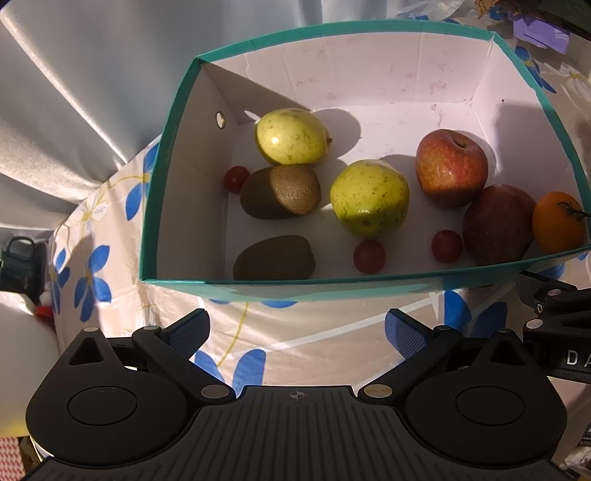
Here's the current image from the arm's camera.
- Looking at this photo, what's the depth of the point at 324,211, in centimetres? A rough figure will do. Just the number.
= 24
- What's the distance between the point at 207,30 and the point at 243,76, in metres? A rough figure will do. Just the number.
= 0.11
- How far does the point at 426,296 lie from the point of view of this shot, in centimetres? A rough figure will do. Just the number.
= 21
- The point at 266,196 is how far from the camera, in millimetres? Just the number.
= 222
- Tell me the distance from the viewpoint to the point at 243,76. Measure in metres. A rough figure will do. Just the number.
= 0.23
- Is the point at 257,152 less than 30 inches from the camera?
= yes
